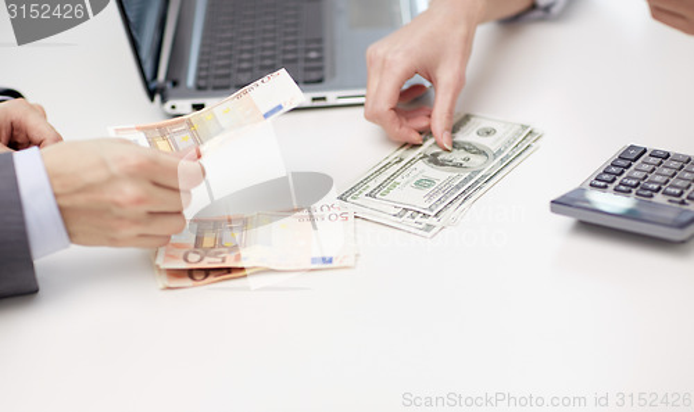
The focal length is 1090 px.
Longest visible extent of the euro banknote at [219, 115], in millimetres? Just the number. 147
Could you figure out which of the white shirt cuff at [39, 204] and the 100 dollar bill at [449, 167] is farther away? 100 dollar bill
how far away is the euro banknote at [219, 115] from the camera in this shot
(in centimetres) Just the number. 82.8
